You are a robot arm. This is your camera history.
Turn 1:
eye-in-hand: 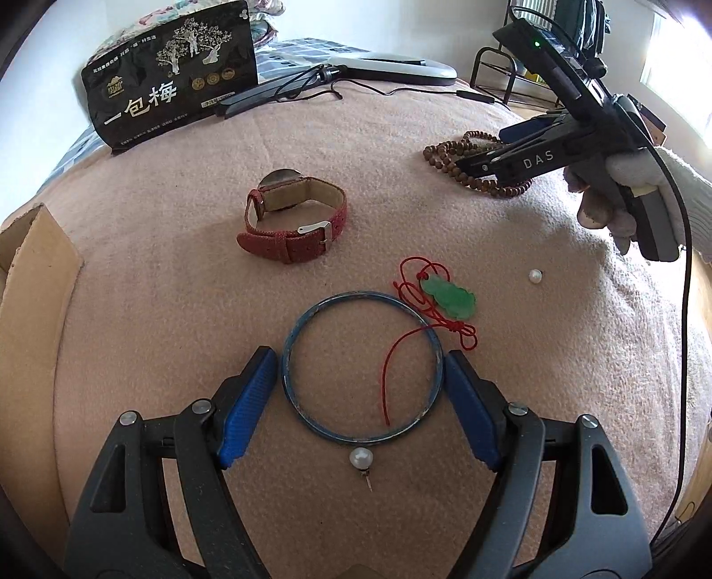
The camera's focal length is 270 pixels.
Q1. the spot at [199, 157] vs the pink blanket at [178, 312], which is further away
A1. the spot at [199, 157]

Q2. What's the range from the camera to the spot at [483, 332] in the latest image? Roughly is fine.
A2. about 122 millimetres

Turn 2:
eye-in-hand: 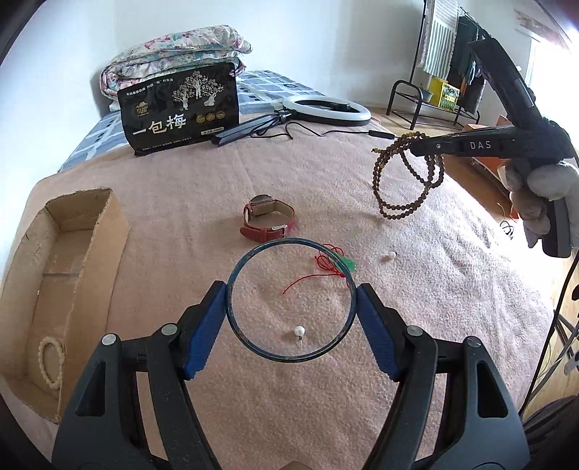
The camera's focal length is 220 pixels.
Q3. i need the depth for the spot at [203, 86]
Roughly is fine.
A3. about 332 millimetres

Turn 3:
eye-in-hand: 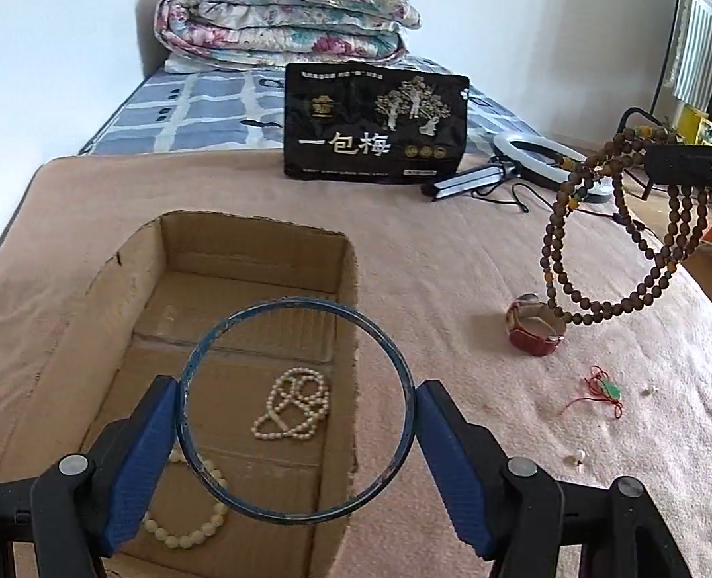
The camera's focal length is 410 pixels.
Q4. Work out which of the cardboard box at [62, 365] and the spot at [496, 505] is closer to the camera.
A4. the spot at [496, 505]

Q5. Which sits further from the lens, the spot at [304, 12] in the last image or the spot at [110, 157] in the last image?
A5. the spot at [304, 12] in the last image

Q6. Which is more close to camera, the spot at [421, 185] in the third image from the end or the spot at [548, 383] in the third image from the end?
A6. the spot at [548, 383] in the third image from the end

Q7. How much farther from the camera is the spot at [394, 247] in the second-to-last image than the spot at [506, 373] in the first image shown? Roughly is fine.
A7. 136 millimetres

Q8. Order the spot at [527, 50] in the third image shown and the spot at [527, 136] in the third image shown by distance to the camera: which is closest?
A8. the spot at [527, 136] in the third image shown

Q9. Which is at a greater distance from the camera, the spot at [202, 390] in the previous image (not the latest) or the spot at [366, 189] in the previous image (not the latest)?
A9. the spot at [366, 189] in the previous image (not the latest)

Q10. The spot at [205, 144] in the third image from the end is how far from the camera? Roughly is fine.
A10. about 223 millimetres

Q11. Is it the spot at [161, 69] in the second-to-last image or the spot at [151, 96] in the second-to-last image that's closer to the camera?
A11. the spot at [151, 96] in the second-to-last image

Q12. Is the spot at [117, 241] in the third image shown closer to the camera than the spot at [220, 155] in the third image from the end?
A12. no

